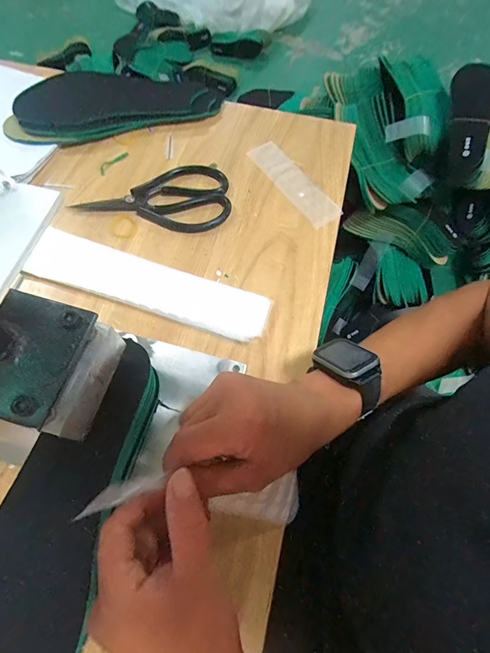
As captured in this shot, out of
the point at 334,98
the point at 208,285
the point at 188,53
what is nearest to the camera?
the point at 208,285

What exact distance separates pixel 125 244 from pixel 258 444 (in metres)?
0.297

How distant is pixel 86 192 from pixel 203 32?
1.572 m

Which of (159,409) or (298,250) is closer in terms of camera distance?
(159,409)

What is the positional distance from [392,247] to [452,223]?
0.135m

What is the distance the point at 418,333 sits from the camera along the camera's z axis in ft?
1.055

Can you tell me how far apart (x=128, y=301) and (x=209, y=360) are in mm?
109

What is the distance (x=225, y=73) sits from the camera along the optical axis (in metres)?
1.436

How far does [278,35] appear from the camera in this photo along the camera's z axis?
1.529 meters

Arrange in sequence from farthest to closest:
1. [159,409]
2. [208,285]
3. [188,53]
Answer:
1. [188,53]
2. [208,285]
3. [159,409]

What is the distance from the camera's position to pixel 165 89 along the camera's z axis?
4.684ft

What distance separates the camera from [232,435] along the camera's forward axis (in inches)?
8.49

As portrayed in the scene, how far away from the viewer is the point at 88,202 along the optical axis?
17.04 inches

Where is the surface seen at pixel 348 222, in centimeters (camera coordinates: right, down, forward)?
(26.6, -26.6, 89.5)

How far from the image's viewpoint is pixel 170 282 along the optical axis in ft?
1.262

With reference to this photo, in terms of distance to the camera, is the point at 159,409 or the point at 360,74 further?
the point at 360,74

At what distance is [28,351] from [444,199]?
33.87 inches

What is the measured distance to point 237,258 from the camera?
0.408m

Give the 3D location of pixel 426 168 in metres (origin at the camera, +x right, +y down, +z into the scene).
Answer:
(0.389, -0.337, 0.748)

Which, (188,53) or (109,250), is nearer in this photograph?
(109,250)

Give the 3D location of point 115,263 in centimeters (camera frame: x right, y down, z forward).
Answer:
(-14.5, -7.0, 39.0)

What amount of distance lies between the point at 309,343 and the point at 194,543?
22.5 centimetres

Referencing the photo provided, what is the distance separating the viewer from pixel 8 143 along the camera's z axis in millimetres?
453
